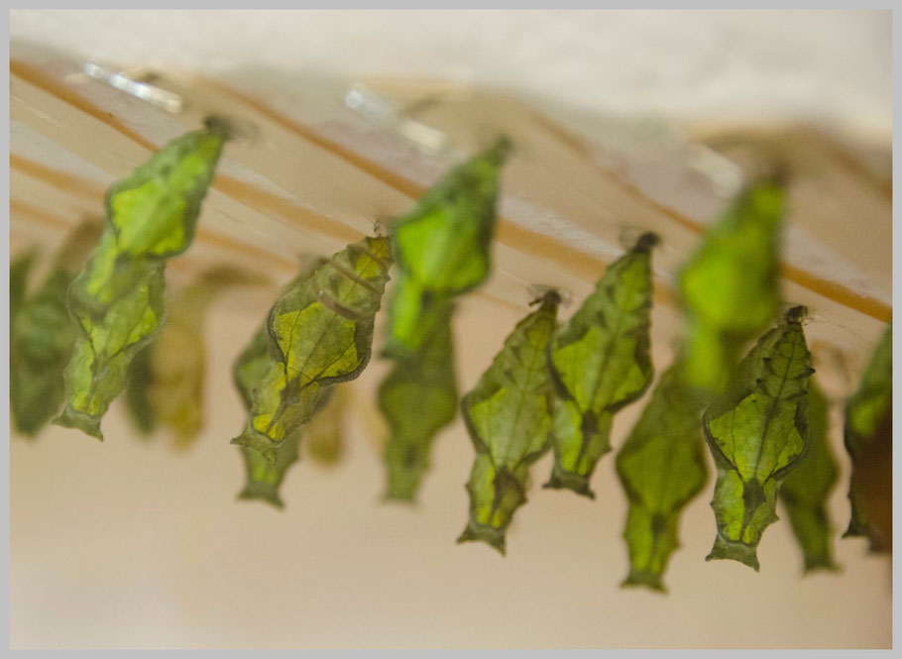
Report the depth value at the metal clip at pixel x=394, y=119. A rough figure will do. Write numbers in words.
fifteen centimetres
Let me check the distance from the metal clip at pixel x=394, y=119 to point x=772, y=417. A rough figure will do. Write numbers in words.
six centimetres
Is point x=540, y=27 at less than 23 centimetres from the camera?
yes
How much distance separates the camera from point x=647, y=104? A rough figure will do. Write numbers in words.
fourteen centimetres
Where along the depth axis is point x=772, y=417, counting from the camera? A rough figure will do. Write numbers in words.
sixteen centimetres
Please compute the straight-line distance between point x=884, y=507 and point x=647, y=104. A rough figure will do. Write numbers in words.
seven centimetres
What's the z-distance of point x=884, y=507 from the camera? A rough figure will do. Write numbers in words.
eighteen centimetres
